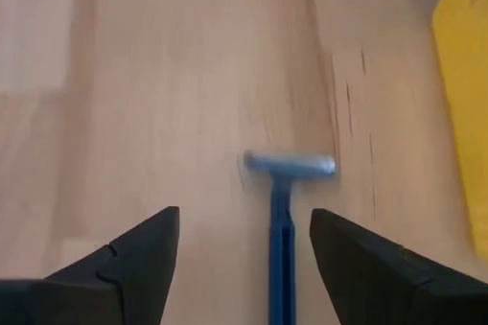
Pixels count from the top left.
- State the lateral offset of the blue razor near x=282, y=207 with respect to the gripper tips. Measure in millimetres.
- Right 17 millimetres.
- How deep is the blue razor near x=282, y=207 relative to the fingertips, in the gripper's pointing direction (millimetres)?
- 31 millimetres.
